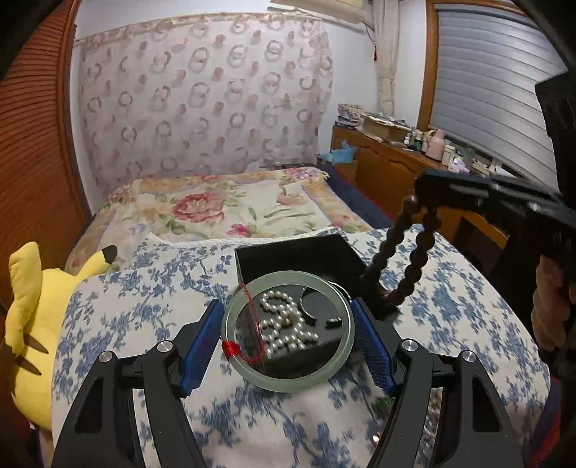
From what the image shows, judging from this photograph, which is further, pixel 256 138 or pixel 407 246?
pixel 256 138

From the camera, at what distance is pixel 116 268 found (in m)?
0.545

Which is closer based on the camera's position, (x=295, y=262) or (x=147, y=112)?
(x=295, y=262)

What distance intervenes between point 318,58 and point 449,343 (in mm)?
2230

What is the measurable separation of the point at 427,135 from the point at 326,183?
0.980 m

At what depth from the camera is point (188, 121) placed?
4.927ft

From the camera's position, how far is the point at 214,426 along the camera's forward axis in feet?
0.435

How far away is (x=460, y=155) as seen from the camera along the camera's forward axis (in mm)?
1182

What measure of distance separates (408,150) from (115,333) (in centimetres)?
184.3

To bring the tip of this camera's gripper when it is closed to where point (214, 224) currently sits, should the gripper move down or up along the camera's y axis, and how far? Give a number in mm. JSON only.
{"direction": "up", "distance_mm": 119}

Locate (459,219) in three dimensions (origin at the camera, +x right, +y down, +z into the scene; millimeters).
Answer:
(1026, -150, 1026)

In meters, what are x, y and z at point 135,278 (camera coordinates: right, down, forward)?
(-0.210, 0.046, 0.252)

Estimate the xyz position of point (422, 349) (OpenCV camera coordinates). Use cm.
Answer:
(5.2, 4.0, 6.7)

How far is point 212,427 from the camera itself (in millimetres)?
132

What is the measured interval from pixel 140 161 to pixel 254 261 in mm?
1921

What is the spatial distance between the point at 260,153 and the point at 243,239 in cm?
143.2

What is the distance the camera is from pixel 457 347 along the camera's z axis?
0.640 ft

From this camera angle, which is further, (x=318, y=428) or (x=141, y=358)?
(x=318, y=428)

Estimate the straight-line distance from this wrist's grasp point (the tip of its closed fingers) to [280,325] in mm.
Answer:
96

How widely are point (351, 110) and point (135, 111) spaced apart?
1.943 m

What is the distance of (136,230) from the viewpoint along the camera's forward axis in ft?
2.457

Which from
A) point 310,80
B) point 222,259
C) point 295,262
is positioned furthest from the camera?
point 310,80

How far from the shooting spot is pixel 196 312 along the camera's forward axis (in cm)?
22.7

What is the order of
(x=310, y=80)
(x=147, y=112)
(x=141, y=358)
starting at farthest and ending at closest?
1. (x=310, y=80)
2. (x=147, y=112)
3. (x=141, y=358)

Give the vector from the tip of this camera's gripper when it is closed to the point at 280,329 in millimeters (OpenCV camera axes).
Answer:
(-7, 51, 83)

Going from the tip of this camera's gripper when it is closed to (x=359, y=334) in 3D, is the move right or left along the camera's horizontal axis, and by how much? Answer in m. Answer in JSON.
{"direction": "right", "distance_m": 0.036}

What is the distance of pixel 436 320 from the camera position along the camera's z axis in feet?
0.757
